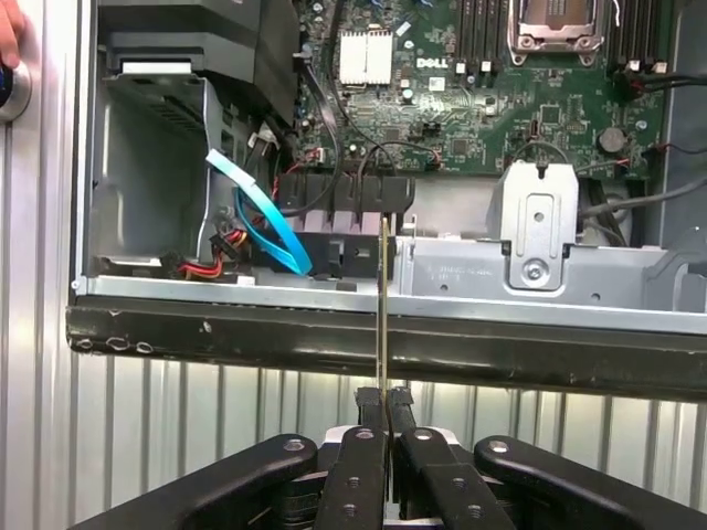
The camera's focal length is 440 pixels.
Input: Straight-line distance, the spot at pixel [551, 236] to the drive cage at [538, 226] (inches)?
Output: 0.4 inches.
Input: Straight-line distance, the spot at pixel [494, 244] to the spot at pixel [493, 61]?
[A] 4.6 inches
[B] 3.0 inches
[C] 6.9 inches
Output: [C]
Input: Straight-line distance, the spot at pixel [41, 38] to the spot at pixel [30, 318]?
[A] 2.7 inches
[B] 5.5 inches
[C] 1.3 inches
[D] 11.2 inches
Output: [D]
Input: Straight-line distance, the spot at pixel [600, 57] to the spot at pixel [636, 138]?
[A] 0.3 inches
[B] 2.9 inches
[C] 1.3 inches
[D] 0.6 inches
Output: [B]
